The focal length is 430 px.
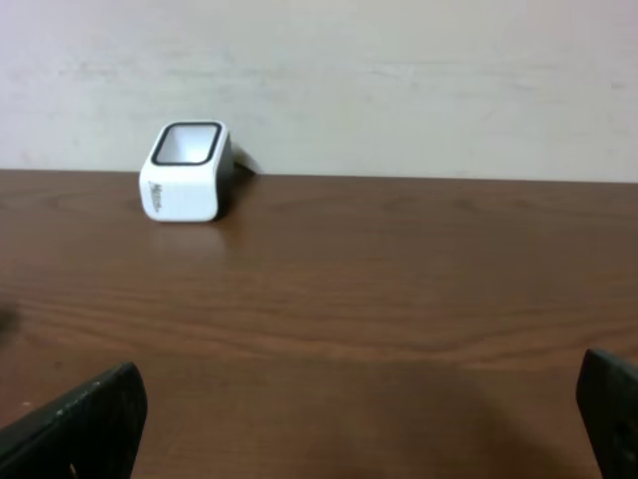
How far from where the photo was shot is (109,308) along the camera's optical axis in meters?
0.388

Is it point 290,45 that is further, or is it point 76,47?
point 76,47

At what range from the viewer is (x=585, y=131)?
53.2cm

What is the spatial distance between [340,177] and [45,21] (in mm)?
425

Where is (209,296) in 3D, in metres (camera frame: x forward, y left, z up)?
(0.394, 0.097, -0.050)

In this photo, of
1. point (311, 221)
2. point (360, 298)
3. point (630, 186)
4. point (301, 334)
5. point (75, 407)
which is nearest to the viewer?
point (75, 407)

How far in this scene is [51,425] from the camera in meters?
0.073

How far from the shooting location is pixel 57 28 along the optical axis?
575 millimetres

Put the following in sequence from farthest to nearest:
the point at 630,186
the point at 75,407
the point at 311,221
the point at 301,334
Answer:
the point at 630,186, the point at 311,221, the point at 301,334, the point at 75,407

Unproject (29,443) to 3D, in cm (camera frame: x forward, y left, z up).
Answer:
(6.8, 4.3, -3.1)

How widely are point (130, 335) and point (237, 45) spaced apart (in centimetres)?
37.7

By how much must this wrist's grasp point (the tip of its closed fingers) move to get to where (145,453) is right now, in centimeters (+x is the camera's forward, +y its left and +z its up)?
(17.2, 11.1, -9.4)

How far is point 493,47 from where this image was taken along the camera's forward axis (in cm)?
50.1

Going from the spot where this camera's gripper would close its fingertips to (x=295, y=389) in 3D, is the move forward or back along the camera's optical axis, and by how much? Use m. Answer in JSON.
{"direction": "forward", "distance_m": 0.203}

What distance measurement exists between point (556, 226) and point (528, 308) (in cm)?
16.2

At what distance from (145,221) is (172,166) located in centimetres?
7.8

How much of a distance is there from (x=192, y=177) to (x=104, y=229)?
123mm

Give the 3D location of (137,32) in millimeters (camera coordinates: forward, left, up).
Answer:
(561, 229, 262)

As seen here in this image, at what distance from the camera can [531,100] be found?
1.719 feet

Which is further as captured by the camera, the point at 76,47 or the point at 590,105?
the point at 76,47

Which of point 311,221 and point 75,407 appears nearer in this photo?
point 75,407

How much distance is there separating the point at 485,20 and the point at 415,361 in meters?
0.409

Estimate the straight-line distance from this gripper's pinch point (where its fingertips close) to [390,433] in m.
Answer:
0.193

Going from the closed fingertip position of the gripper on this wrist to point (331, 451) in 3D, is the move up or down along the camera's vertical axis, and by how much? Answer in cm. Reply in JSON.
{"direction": "down", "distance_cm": 9.2}

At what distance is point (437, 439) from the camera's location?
0.843 feet

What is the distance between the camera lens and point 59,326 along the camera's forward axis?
0.370m

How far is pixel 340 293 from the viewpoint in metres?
0.386
